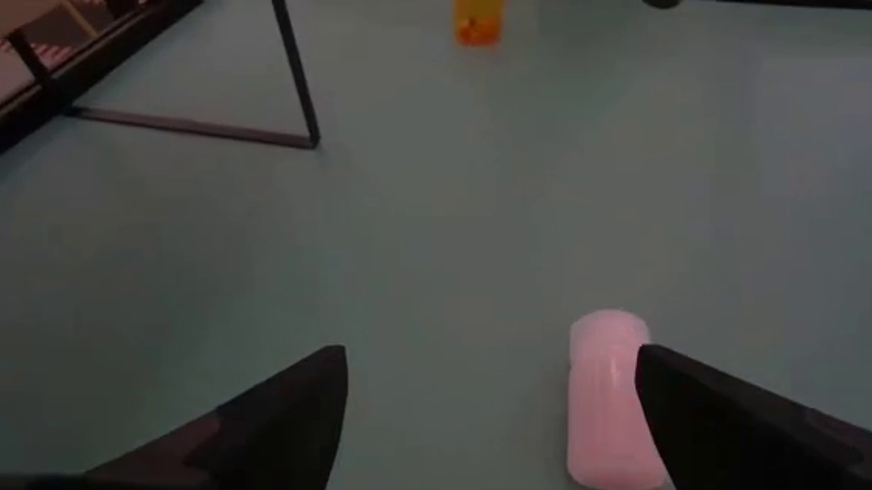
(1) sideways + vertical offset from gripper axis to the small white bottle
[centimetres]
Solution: right 4.8, down 4.2
